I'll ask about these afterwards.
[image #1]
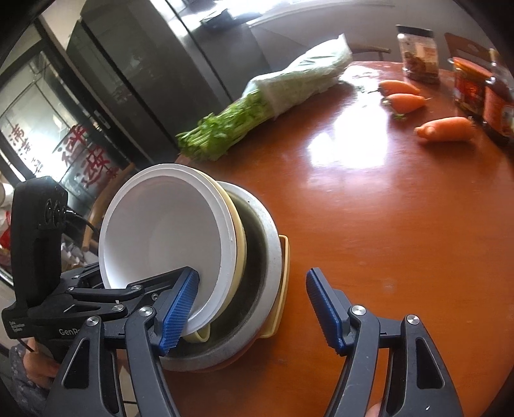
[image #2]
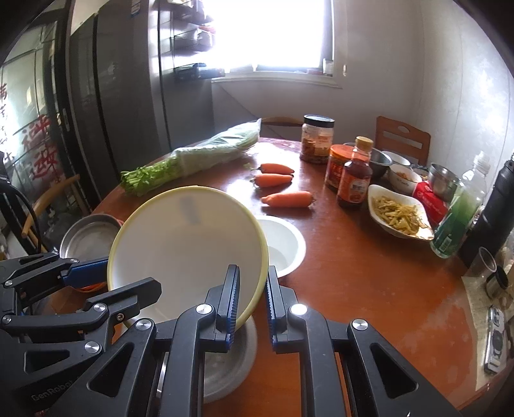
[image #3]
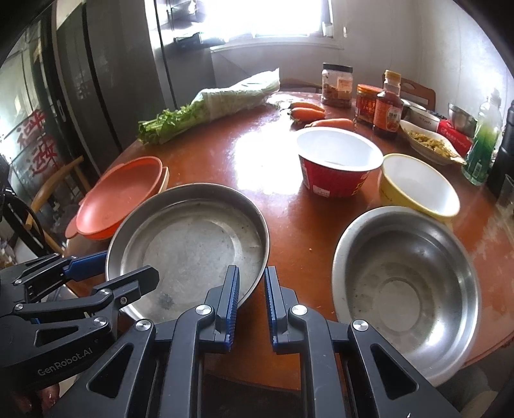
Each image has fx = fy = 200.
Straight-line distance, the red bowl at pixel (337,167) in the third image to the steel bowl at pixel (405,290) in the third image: 12.9 centimeters.
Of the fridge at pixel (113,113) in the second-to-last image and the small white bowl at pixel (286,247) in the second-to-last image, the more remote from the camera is the fridge.
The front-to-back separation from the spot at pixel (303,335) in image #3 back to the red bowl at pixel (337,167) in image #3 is 9.9 centimeters.
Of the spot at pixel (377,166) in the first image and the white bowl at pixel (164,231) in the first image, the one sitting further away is the spot at pixel (377,166) in the first image.
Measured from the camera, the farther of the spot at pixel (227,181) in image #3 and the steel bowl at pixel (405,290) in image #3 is the spot at pixel (227,181) in image #3.
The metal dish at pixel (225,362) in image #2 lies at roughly 17.4 centimeters from the camera.
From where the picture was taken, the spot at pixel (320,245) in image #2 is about 31.8 centimeters away.
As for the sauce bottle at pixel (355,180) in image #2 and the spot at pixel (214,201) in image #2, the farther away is the sauce bottle at pixel (355,180) in image #2.
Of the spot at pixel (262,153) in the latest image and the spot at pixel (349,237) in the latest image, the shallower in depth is the spot at pixel (349,237) in the latest image.
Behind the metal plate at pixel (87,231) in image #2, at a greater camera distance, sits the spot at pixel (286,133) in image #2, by 101.9 centimeters.
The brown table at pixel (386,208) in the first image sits 14.8 centimeters from the camera.
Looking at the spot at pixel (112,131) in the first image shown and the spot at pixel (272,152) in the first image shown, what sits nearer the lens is the spot at pixel (272,152) in the first image shown.
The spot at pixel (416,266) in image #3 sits 13.1 centimeters from the camera.
